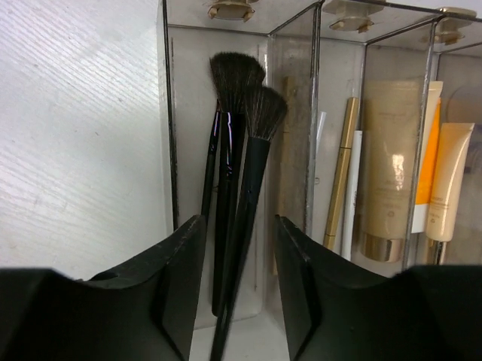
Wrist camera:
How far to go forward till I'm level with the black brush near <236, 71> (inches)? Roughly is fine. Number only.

4

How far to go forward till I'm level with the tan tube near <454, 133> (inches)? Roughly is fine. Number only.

4

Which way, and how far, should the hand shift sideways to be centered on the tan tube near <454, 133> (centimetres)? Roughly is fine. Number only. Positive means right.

+17

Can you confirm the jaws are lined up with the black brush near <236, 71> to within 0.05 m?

yes

